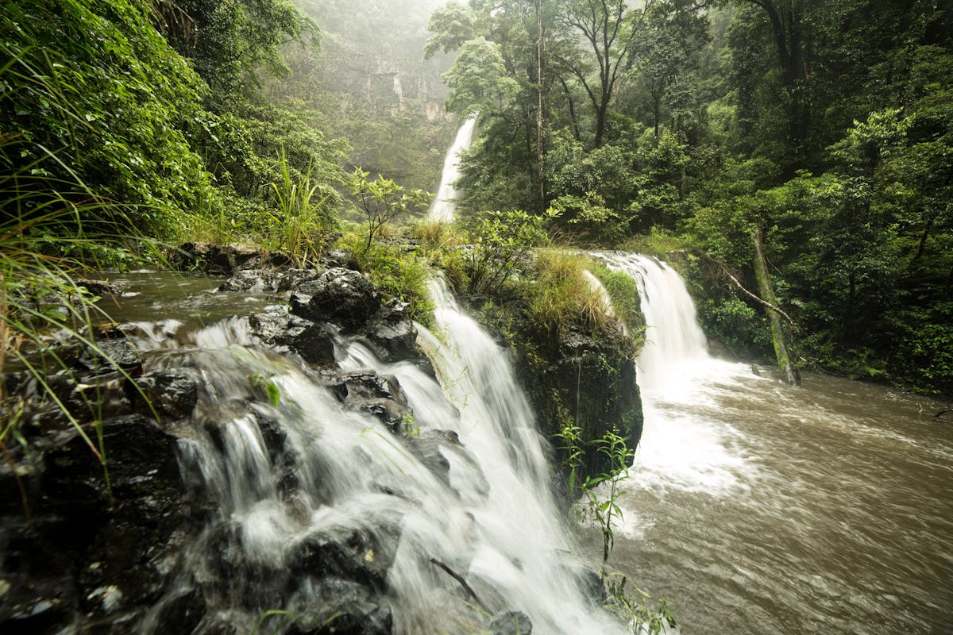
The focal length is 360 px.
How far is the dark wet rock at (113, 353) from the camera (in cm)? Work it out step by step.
Opposite edges: (77, 360), (142, 361)
Real size ≈ 28.3 cm
Size in pixels = √((142 - 77)² + (361 - 360)²) = 65 px
Distance = focal length · real size / size in pixels = 360 · 28.3 / 65 = 156.7 cm
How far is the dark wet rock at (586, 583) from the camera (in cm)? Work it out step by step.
Opposite edges: (579, 567), (604, 604)
Real size ≈ 29.7 cm
Size in pixels = √((604 - 579)² + (604 - 567)²) = 45 px
Distance = focal length · real size / size in pixels = 360 · 29.7 / 45 = 237.6 cm
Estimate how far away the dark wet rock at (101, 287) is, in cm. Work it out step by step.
Opposite edges: (76, 285), (121, 289)
Real size ≈ 31.5 cm
Size in pixels = √((121 - 76)² + (289 - 285)²) = 45 px
Distance = focal length · real size / size in pixels = 360 · 31.5 / 45 = 252.0 cm
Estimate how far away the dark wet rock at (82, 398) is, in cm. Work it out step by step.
Opposite edges: (31, 420), (131, 402)
Real size ≈ 38.0 cm
Size in pixels = √((131 - 31)² + (420 - 402)²) = 102 px
Distance = focal length · real size / size in pixels = 360 · 38.0 / 102 = 134.1 cm
